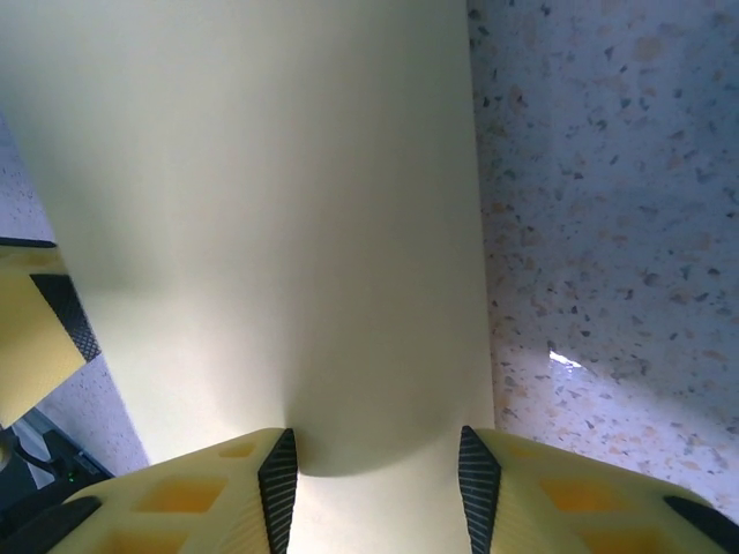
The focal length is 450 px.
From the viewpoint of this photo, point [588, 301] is 0.099 m away.
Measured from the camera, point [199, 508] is 0.069 m away.
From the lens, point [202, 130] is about 0.075 m away.
